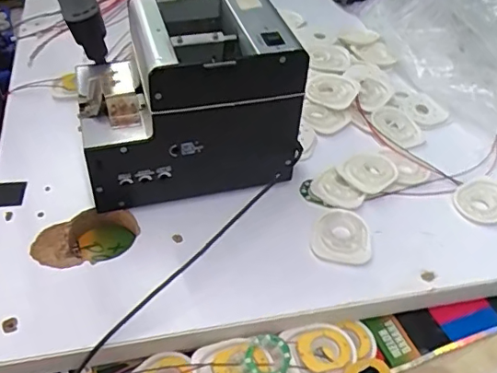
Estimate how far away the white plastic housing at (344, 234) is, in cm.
45.6
